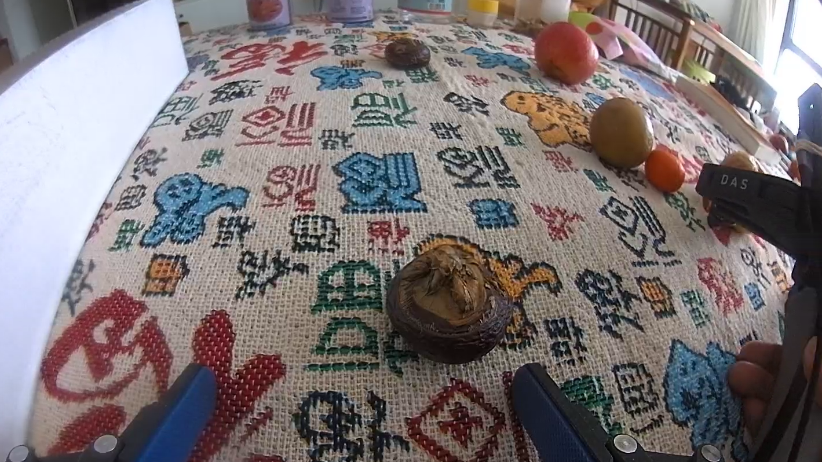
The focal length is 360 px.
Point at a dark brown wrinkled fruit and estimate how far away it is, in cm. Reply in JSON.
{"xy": [449, 308], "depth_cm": 10.2}
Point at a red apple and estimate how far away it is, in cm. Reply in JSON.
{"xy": [566, 52], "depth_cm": 24.9}
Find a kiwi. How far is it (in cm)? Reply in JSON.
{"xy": [621, 132], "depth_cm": 17.2}
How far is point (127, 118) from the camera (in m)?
0.201
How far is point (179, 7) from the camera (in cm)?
199.3
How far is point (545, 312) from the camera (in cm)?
12.5
